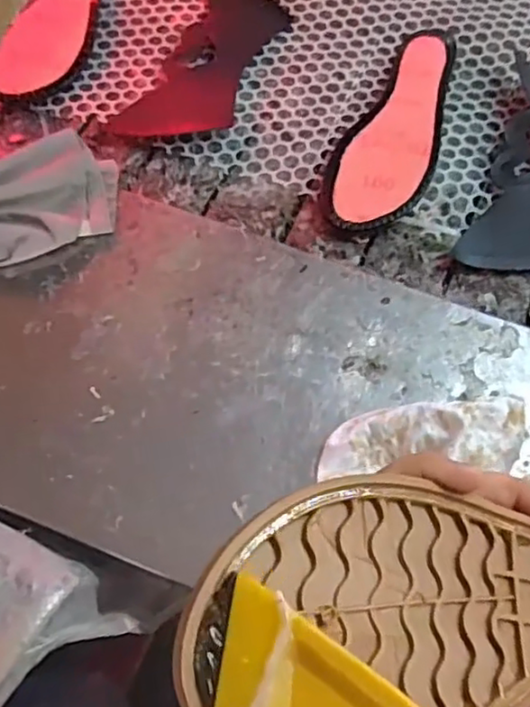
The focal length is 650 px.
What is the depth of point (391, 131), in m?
0.534
